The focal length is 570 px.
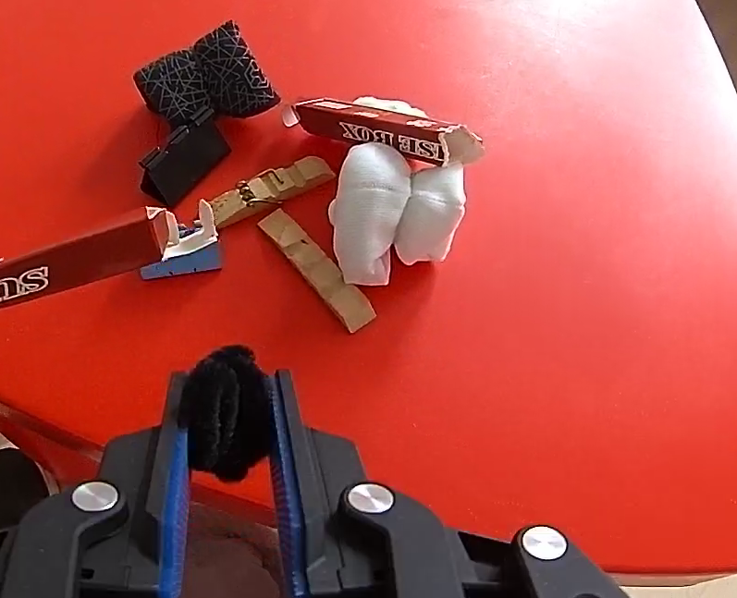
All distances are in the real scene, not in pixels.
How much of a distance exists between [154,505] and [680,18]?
1.452 ft

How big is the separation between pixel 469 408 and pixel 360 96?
15.6cm

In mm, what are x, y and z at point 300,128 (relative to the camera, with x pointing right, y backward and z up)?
(-30, -251, 78)

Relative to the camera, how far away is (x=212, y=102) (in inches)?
9.13

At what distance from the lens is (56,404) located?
0.582ft

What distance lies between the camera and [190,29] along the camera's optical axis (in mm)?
285

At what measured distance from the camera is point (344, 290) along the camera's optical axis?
0.677ft

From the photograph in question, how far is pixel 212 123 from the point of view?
0.735 feet

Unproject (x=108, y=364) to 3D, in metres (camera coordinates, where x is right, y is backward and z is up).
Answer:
(-0.091, -0.188, -0.025)

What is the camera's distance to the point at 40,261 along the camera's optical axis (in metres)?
0.128

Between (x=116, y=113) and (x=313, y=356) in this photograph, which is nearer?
(x=313, y=356)

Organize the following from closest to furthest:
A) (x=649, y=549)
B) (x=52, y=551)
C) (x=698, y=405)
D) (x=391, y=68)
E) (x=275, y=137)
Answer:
(x=52, y=551) < (x=649, y=549) < (x=698, y=405) < (x=275, y=137) < (x=391, y=68)

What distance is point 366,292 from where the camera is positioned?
0.695 ft

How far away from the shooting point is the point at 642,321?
0.711 ft

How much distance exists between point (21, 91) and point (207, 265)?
0.548 feet

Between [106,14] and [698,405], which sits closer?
[698,405]

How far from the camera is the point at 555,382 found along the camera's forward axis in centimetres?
20.1

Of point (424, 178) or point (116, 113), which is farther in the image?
point (116, 113)

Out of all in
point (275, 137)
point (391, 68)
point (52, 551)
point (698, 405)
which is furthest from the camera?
point (391, 68)

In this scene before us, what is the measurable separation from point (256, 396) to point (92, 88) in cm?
23.0

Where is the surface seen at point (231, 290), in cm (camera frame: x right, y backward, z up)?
(-5.1, -20.8, 0.3)

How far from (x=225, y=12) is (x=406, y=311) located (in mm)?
212

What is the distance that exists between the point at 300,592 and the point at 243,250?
0.162m
